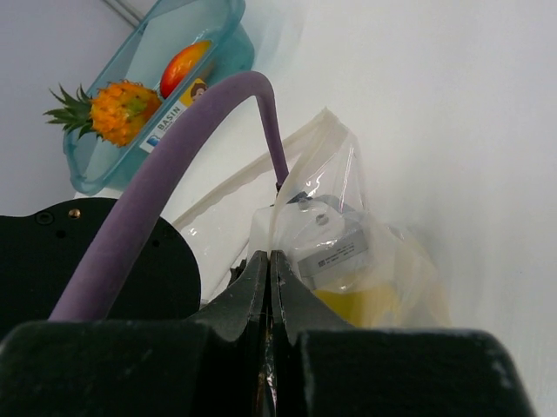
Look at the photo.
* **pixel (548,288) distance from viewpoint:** 23.0 cm.
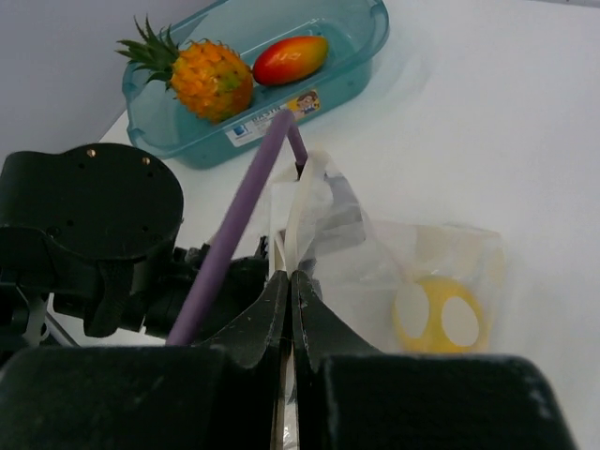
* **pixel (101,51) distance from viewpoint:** 65.1 cm.
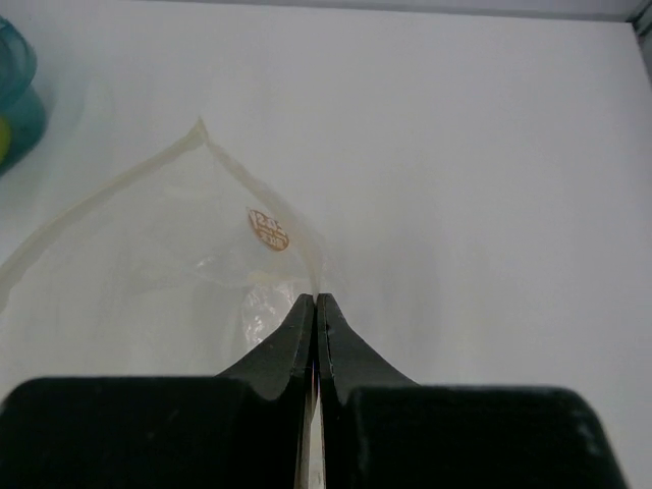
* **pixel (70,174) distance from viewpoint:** 42.2 cm.
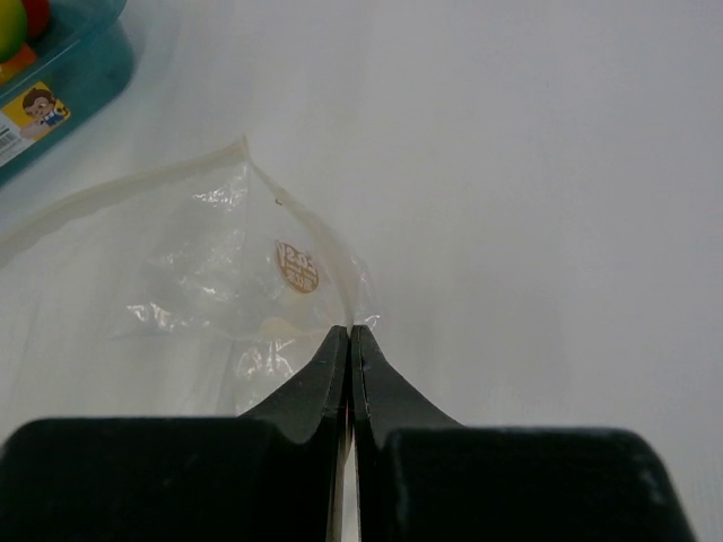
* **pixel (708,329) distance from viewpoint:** 31.6 cm.
